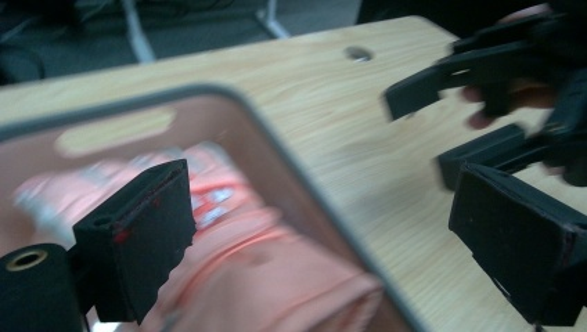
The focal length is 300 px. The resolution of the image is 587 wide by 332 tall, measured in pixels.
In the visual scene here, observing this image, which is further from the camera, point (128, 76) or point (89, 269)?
point (128, 76)

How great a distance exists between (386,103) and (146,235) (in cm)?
17.9

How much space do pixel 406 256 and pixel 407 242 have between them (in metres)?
0.01

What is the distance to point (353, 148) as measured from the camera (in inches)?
13.84

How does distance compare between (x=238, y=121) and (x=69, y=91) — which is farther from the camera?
(x=69, y=91)

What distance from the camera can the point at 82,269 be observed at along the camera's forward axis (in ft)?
0.20

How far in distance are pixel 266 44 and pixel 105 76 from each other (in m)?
0.23

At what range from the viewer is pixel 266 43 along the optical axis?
482mm

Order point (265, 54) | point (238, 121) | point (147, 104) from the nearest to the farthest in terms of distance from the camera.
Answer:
point (147, 104)
point (238, 121)
point (265, 54)

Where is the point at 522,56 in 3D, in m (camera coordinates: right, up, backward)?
(0.137, 0.065, -0.177)

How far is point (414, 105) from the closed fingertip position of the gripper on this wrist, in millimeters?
131

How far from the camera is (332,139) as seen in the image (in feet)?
1.17

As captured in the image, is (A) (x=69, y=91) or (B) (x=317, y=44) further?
(B) (x=317, y=44)

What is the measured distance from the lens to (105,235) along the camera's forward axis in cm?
5.9

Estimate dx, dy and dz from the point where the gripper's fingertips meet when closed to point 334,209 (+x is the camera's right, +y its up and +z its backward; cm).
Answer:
(1.6, -2.1, -7.5)

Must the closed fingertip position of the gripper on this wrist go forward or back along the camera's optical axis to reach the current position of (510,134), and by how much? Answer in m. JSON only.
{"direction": "forward", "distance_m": 0.022}

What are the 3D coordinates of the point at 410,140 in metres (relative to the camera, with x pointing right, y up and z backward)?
(0.148, 0.032, -0.374)

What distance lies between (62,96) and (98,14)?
1.64m

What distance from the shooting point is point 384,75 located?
1.537ft

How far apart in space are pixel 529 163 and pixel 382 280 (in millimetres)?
91

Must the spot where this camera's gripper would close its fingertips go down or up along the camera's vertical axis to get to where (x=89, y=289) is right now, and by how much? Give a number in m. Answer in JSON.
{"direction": "down", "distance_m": 0.019}

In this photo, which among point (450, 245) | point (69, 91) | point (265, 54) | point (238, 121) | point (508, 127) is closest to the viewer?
point (508, 127)

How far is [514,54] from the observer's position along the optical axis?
0.585 ft

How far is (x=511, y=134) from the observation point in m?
0.13

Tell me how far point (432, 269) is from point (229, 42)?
1.66m

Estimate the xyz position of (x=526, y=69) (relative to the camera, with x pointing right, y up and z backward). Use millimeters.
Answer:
(141, 58, -178)

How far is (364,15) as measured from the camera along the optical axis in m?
1.51
